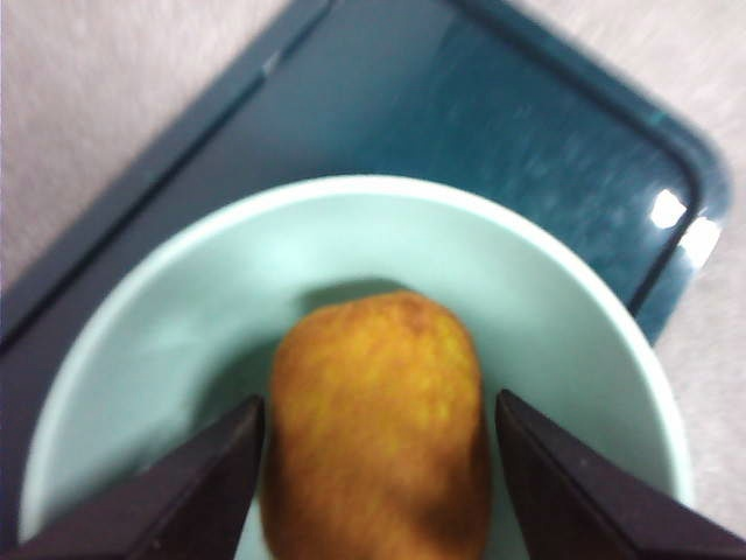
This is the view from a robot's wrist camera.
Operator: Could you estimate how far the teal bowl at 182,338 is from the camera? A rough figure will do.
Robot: About 13 centimetres.
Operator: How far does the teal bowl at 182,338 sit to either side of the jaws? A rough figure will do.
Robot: Close to 5 centimetres left.
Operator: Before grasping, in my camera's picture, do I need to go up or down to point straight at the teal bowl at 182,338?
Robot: Up.
